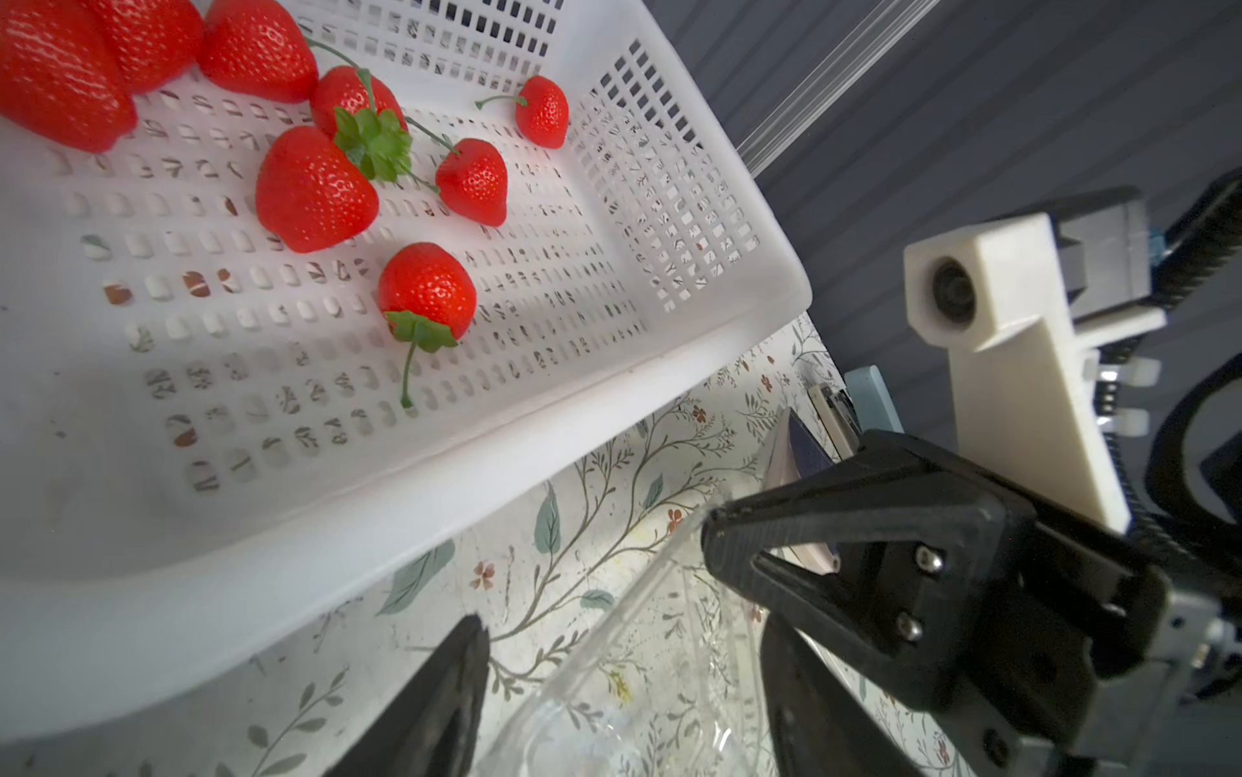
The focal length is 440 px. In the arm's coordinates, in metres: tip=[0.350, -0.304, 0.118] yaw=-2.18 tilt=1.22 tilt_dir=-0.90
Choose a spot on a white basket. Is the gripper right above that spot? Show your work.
White basket: pixel (222, 476)
Where the gripper would land: (448, 678)
Gap right in the image ≈ -0.088 m
Gap up in the image ≈ 0.046 m
Image right, in the arm's axes = (cos(yaw), sin(yaw)) = (cos(-2.18), sin(-2.18)) = (-0.572, -0.820)
Image up, in the arm's axes = (-sin(yaw), cos(yaw)) = (0.820, -0.572)
Move = gap right * image right + gap up * image up = -0.088 * (-0.572, -0.820) + 0.046 * (0.820, -0.572) = (0.088, 0.046) m
Goal = tip + move = (0.350, -0.304) + (0.088, 0.046) = (0.438, -0.258) m
Distance to move = sqrt(0.088^2 + 0.046^2) = 0.099 m
Lined up (within 0.02 m)? 0.099 >= 0.02, so no
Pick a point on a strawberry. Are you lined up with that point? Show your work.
Strawberry: pixel (316, 203)
Where the gripper would land: (448, 678)
Gap right in the image ≈ -0.099 m
Gap up in the image ≈ 0.131 m
Image right, in the arm's axes = (cos(yaw), sin(yaw)) = (cos(-2.18), sin(-2.18)) = (-0.572, -0.820)
Image up, in the arm's axes = (-sin(yaw), cos(yaw)) = (0.820, -0.572)
Move = gap right * image right + gap up * image up = -0.099 * (-0.572, -0.820) + 0.131 * (0.820, -0.572) = (0.164, 0.006) m
Goal = tip + move = (0.350, -0.304) + (0.164, 0.006) = (0.514, -0.298) m
Distance to move = sqrt(0.164^2 + 0.006^2) = 0.164 m
Lined up (within 0.02 m)? 0.164 >= 0.02, so no
